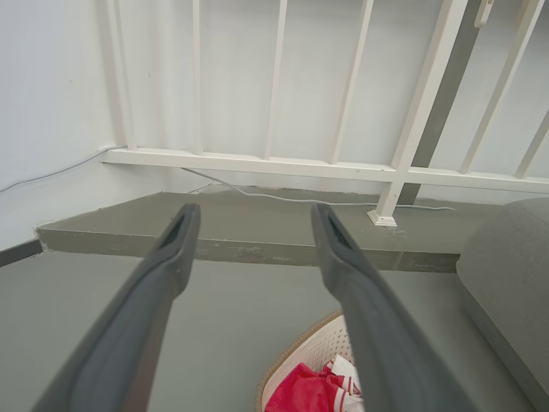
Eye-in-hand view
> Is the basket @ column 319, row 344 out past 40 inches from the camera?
no
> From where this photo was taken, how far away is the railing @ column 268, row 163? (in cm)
78 centimeters
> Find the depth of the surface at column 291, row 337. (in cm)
61 centimeters
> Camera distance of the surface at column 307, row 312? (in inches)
27 inches
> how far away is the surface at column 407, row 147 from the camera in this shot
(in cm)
80 centimeters
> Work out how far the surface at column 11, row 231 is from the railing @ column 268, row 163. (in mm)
697 millimeters
